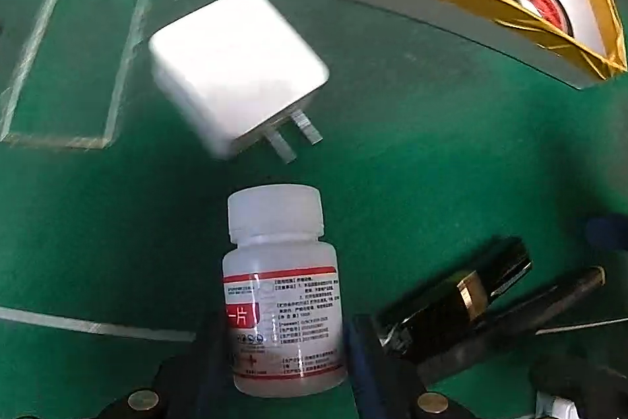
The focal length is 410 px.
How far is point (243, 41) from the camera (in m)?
0.131
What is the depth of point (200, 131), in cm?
14.2
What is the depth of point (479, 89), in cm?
18.4
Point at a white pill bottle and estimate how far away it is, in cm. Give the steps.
Position in the image: (282, 276)
Edges: (272, 184), (291, 395)
Span in pixels = √((291 − 272)² + (395 − 184)²) = 212 px
True span ≈ 5.8 cm
Depth = focal length × true span ÷ span in pixels = 410 × 5.8 ÷ 212 = 11.2 cm
